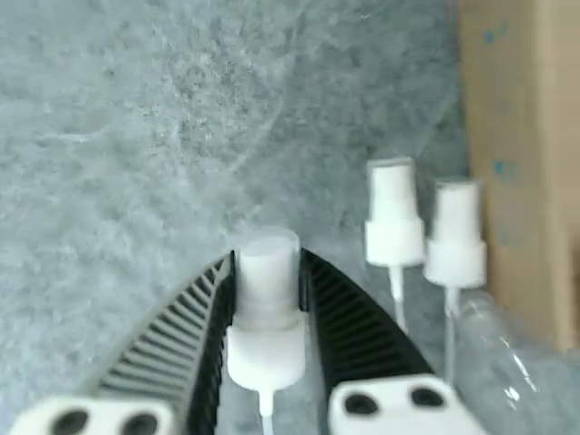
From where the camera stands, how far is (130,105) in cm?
16.1

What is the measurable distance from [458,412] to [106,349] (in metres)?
0.16

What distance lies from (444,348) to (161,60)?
0.17m

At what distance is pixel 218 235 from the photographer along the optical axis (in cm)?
17.2

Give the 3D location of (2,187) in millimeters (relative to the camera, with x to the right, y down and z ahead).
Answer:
(-119, -13, 171)

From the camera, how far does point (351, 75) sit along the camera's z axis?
0.16m

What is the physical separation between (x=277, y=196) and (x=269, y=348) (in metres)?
0.06

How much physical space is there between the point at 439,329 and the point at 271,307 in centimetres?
9.1

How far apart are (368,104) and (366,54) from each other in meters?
0.02

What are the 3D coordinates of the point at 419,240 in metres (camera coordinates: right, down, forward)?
(0.051, 0.009, 0.161)

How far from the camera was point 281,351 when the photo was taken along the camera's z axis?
5.15 inches

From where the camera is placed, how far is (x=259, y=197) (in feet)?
0.55

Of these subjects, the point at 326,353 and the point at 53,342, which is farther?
the point at 53,342

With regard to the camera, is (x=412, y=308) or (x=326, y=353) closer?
(x=326, y=353)

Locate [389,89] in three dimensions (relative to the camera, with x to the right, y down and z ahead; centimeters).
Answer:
(3.8, -4.9, 15.8)

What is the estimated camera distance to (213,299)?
0.11 metres

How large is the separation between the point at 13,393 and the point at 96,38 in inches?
6.54

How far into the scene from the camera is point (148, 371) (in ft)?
0.28

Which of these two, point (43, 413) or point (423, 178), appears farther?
point (423, 178)

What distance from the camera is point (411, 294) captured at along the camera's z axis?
178 millimetres

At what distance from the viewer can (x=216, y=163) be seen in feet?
0.54
